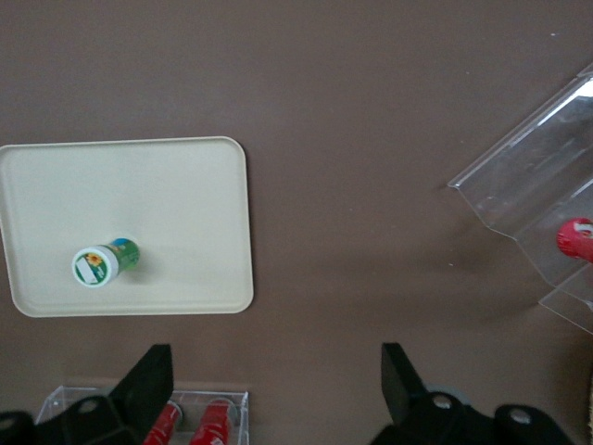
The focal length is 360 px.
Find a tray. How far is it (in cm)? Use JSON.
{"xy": [185, 195], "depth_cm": 53.4}
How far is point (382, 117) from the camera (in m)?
0.512
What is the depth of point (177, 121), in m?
0.520
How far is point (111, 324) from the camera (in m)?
0.570
